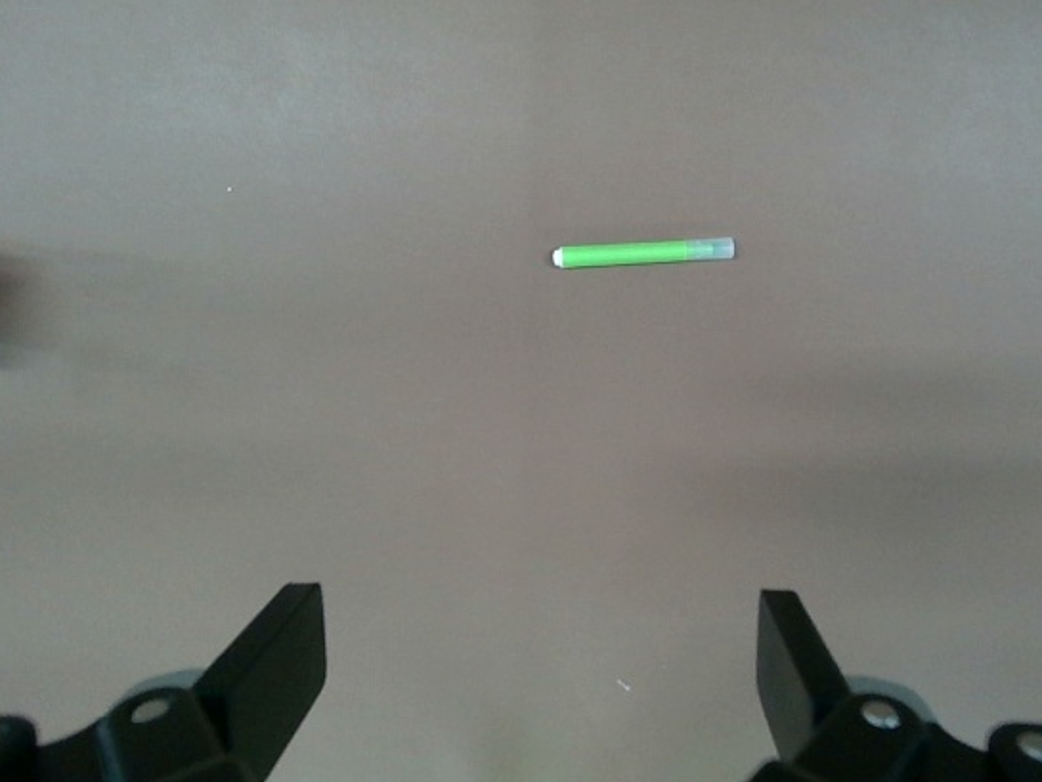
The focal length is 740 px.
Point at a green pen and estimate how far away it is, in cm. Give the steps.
Position in the image: (679, 249)
Opposite edges: (553, 258), (734, 248)
Apparent size = √((734 − 553)² + (258 − 248)²) = 181 px
Actual size ≈ 13.5 cm
Depth = focal length × actual size ÷ apparent size = 740 × 13.5 ÷ 181 = 55.2 cm
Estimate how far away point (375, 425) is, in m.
0.579
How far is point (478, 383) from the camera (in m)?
0.573
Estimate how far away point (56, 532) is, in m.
0.597
